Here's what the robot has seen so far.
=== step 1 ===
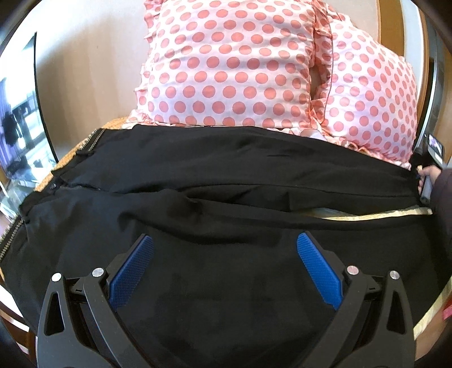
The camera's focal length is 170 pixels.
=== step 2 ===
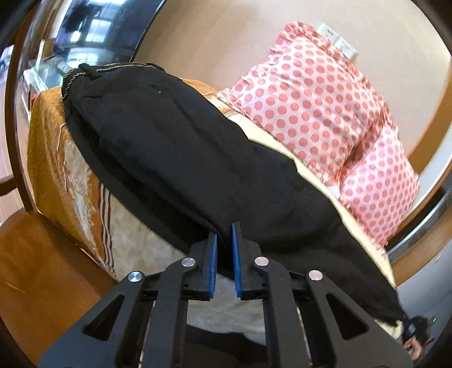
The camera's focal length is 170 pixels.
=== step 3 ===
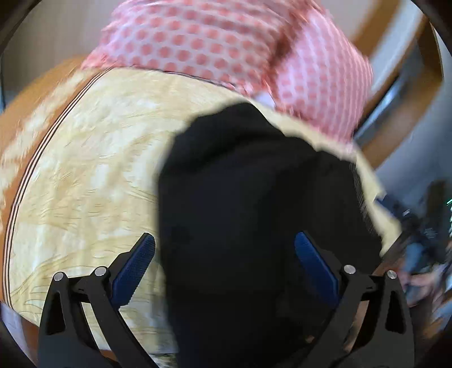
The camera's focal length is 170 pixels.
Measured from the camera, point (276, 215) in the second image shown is 16.7 cm away.
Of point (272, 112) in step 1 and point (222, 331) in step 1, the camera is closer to point (222, 331) in step 1.
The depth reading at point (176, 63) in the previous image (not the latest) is 63.0 cm.
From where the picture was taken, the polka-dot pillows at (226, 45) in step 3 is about 32.3 cm away.
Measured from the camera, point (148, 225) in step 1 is 16.4 cm away.
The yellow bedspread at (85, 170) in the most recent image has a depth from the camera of 13.7 cm.
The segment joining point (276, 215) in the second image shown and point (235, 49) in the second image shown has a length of 69.2 cm.
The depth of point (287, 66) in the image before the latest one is 46.2 cm.
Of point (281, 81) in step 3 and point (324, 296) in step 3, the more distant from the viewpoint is point (281, 81) in step 3.
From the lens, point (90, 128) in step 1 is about 55.4 cm away.
